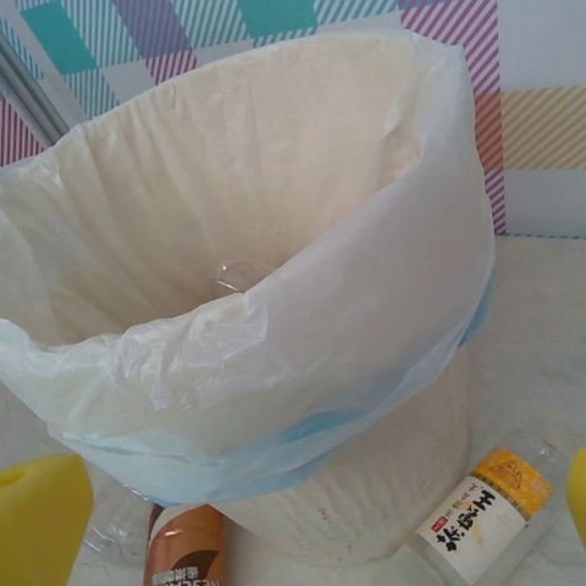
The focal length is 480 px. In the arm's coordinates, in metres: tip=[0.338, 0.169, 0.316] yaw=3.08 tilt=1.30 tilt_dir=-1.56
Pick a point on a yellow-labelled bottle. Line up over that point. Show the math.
Yellow-labelled bottle: at (490, 513)
Going straight down, the gripper lands: below the image
Error right in the image: about 0.045 m
Error up in the image: about 0.085 m
Image right, in the arm's axes = (cos(yaw), sin(yaw)) = (cos(3.08), sin(3.08)) = (-0.998, 0.062)
Image up, in the arm's axes = (-sin(yaw), cos(yaw)) = (-0.062, -0.998)
Move = error right * image right + error up * image up = 0.045 * (-0.998, 0.062) + 0.085 * (-0.062, -0.998) = (-0.050, -0.082) m
New position = tip + move = (0.338, 0.169) + (-0.050, -0.082) = (0.288, 0.087) m
Length of the move = sqrt((-0.050)^2 + (-0.082)^2) = 0.096 m
Lined up already (within 0.02 m)? 0.096 >= 0.02, so no
